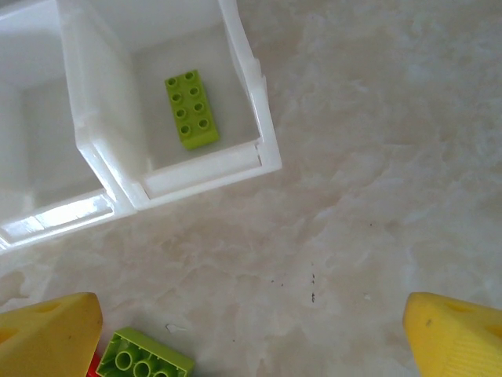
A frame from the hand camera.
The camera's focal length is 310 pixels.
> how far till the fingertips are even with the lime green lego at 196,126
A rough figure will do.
The lime green lego at 196,126 is 19 cm ahead.
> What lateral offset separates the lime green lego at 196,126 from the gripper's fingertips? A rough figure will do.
5 cm left, roughly.
